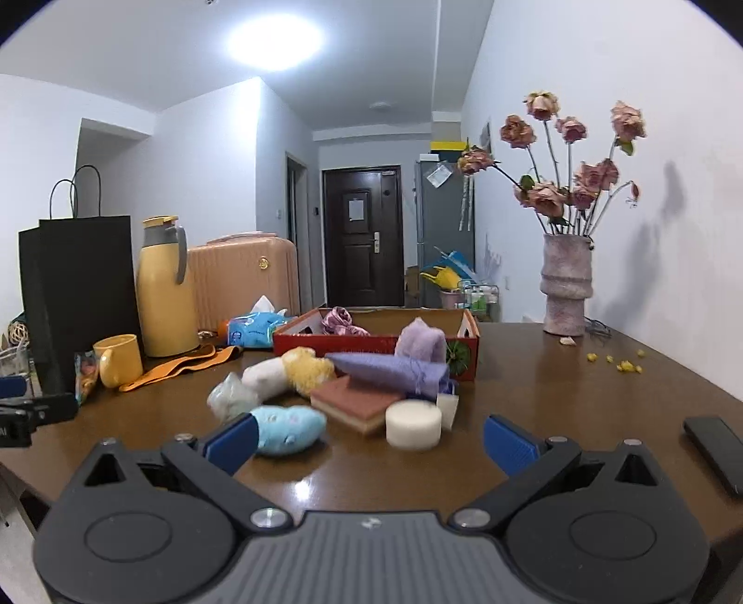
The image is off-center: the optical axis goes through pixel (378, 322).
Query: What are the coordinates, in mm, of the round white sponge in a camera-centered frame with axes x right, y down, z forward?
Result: (42, 89, 344)
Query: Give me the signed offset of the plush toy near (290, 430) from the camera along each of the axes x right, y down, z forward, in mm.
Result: (-83, 96, 333)
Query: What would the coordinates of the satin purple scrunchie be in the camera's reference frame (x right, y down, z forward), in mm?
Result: (-75, -24, 718)
